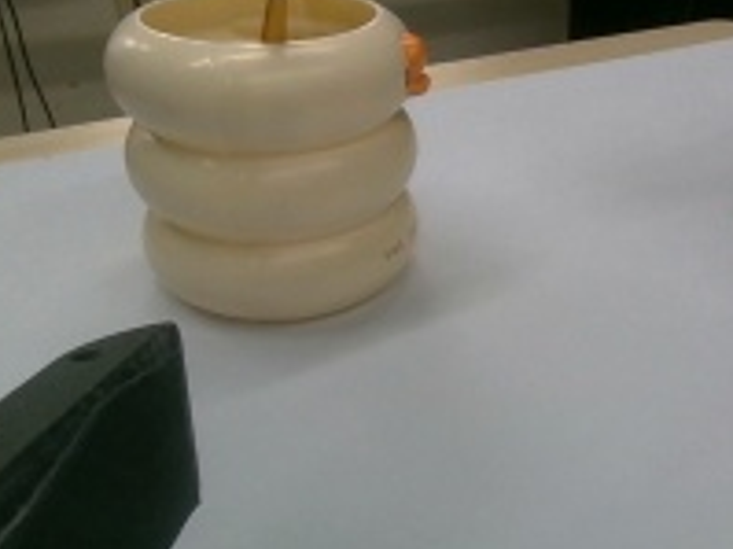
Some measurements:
Along the camera's viewing axis, the spot at pixel (152, 189) is 28.0 cm out.
Measured from the camera, the spot at pixel (491, 436) is 24.2 cm away.
The image puts the spot at pixel (602, 443) at a depth of 23.7 cm.
The camera depth at the spot at pixel (267, 112) is 25.1 cm.
How much farther the spot at pixel (620, 16) is than the spot at pixel (281, 75) from the camera: 125.7 cm.
The range from the camera to the spot at pixel (337, 517) is 22.1 cm.
